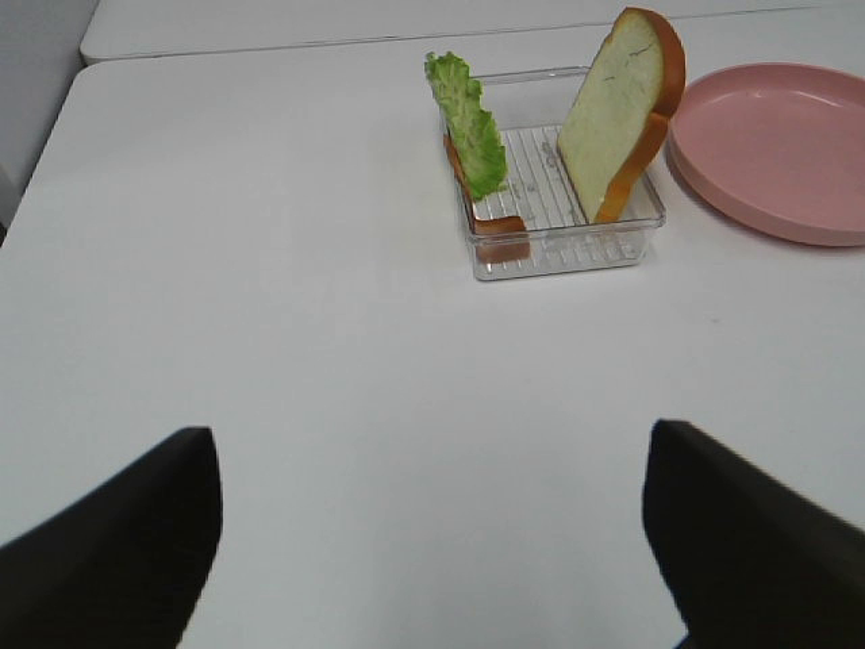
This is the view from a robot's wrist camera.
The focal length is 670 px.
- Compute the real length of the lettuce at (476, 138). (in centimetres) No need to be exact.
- 11 cm.
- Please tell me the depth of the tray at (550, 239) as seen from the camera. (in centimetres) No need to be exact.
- 45 cm.
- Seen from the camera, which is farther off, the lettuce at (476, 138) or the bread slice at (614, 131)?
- The lettuce.
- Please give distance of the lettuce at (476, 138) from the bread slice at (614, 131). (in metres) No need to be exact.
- 0.12 m.
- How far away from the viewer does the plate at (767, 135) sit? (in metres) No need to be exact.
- 0.57 m.
